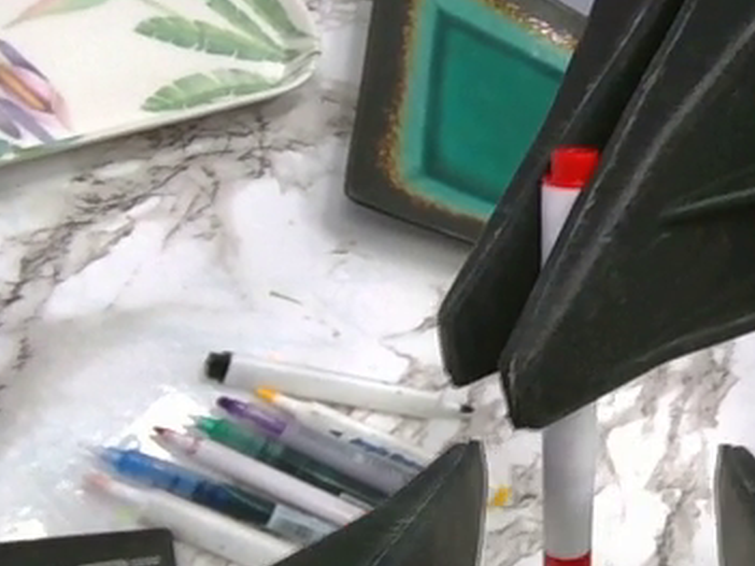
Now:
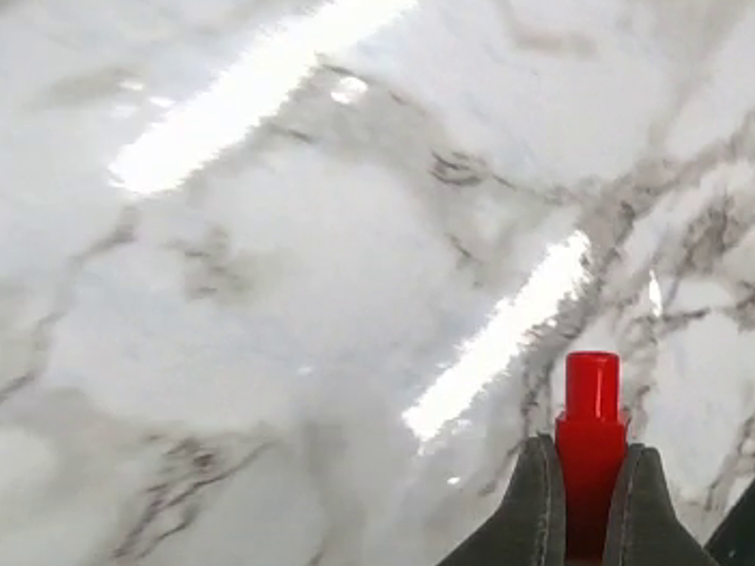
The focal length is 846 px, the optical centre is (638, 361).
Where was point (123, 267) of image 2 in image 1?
out of view
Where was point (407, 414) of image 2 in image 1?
out of view
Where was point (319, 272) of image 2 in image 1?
out of view
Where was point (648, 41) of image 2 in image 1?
out of view
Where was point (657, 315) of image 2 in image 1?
out of view
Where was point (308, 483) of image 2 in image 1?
out of view
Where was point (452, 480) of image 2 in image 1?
out of view
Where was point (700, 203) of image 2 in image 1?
out of view
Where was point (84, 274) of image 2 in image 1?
out of view
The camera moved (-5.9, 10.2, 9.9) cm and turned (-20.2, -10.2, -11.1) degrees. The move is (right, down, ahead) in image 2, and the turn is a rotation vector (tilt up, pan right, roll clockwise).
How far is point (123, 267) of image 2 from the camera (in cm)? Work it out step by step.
In image 1: out of view, so can't triangulate
Depth ≈ 17.0 cm
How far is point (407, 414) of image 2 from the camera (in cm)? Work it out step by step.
In image 1: out of view, so can't triangulate
Depth ≈ 20.0 cm
